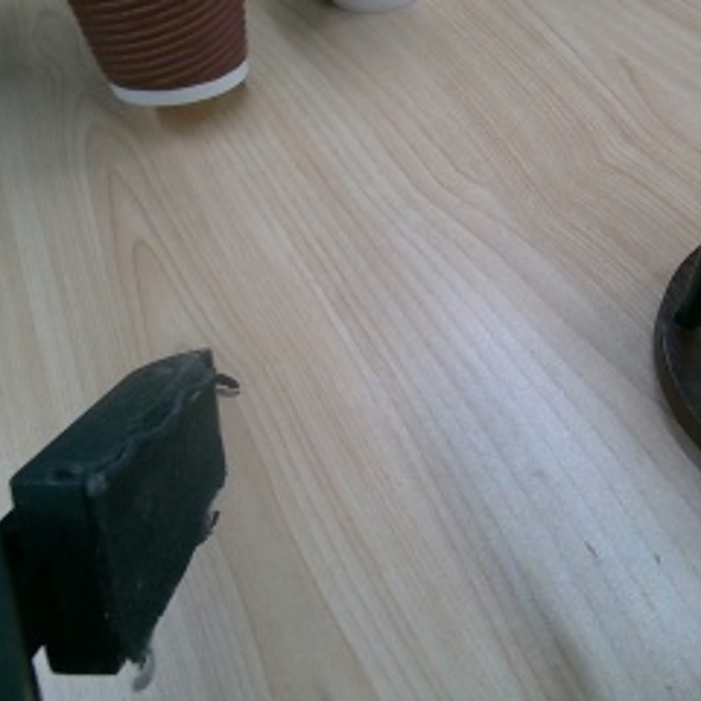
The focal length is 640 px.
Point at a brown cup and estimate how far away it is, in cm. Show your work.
Location: (167, 45)
Edges: (94, 52), (243, 52)
Span in pixels = 243 - 94 = 149 px
Physical span: about 5.9 cm
Distance = focal length * physical span / span in pixels = 640 * 5.9 / 149 = 25.3 cm
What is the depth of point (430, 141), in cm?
27.0
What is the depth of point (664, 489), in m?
0.181
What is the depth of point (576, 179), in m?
0.249
